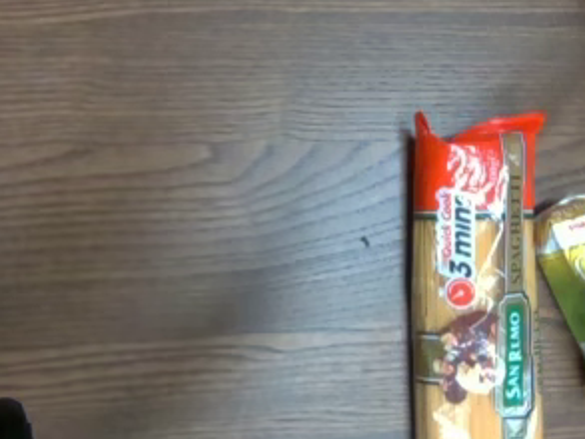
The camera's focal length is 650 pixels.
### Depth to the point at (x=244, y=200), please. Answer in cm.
It's about 42.9 centimeters away.

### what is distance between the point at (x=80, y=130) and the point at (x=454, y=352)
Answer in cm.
Around 27.4 centimeters, point to point.

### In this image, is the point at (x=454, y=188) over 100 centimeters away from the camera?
No.

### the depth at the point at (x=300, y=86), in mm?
Looks like 435 millimeters.

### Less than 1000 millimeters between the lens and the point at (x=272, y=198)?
Yes.

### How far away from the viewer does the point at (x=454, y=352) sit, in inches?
15.8 inches, roughly.

